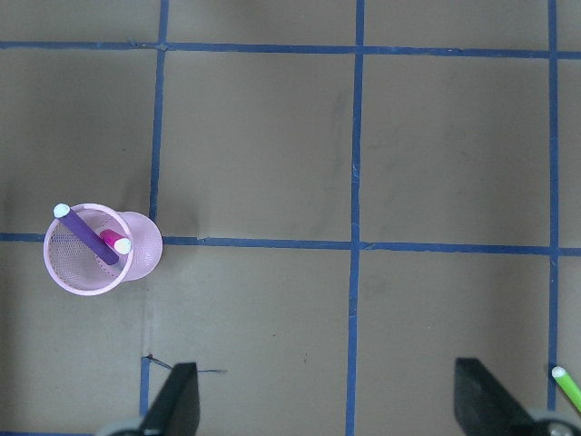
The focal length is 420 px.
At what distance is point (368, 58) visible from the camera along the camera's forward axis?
520mm

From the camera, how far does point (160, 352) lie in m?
0.51

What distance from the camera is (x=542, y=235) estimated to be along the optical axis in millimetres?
508

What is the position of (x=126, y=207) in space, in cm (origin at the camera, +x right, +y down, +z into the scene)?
(-20.3, -1.3, 51.7)

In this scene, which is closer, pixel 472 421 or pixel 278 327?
pixel 472 421

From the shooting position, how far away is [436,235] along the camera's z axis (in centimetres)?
51.0

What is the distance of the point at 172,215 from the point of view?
1.693ft

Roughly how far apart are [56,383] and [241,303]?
0.805ft

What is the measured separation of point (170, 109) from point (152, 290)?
0.22 metres

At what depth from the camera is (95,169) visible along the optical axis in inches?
20.45

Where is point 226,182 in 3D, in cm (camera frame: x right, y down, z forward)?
(-8.1, -4.4, 51.6)

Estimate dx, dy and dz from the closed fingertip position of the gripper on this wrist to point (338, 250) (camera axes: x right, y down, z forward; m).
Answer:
(0.044, -0.019, 0.351)

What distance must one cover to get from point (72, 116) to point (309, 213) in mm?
317

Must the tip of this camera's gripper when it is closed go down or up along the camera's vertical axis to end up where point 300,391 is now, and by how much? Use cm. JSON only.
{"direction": "down", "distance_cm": 14.9}

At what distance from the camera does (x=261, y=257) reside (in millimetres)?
512

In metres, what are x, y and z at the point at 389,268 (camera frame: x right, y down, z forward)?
(0.117, 0.061, 0.509)

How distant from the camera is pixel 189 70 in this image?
1.714 feet

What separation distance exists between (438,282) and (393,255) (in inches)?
2.46

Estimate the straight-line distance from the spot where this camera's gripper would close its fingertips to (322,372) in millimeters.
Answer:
369

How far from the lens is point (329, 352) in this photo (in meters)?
0.51

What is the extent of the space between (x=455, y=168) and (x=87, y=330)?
0.49 meters

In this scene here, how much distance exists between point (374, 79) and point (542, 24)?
219 millimetres

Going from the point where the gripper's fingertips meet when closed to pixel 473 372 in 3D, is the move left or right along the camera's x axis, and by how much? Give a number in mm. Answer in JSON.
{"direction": "right", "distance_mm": 45}

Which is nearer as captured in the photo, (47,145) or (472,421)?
(472,421)

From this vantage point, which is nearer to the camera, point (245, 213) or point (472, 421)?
point (472, 421)
